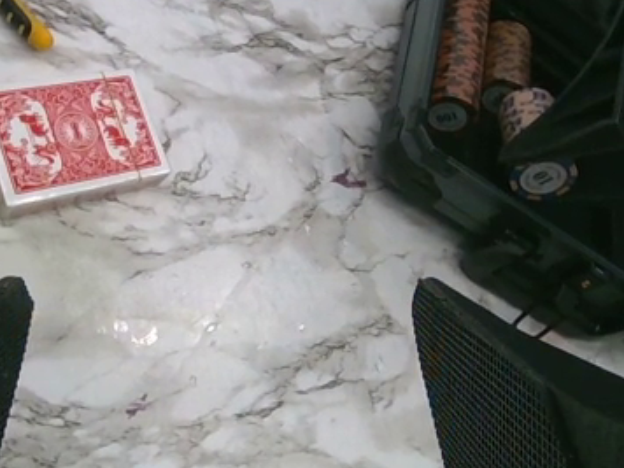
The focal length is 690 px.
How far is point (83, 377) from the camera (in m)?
0.336
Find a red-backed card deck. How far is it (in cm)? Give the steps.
Position in the image: (72, 137)
Opposite edges: (59, 81), (85, 196)
Size in pixels = sqrt((85 - 59)^2 + (196 - 81)^2) = 118 px
Real size ≈ 6.4 cm
Depth = focal length * real size / size in pixels = 690 * 6.4 / 118 = 37.4 cm
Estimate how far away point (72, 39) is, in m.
0.395
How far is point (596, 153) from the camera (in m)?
0.386
